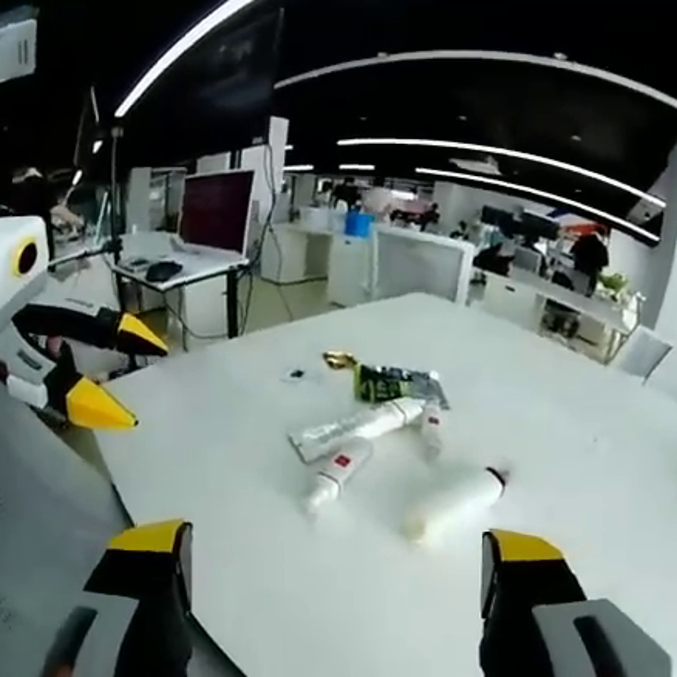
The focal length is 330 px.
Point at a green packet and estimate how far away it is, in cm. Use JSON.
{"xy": [379, 384], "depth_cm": 55.2}
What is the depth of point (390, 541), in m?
0.293
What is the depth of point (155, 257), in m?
0.785
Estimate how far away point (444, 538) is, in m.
0.297
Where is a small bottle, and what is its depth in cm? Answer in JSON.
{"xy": [351, 456], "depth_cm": 36.0}
